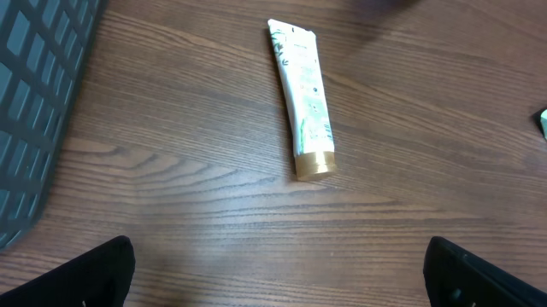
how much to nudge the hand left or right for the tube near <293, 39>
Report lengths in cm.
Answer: 2.4 centimeters right
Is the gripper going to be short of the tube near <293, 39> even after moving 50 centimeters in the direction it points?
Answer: No
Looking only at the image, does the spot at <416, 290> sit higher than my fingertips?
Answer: No
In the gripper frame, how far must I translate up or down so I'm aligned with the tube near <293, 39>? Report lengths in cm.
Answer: 4.8 centimeters up
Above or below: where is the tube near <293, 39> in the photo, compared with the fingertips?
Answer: Above
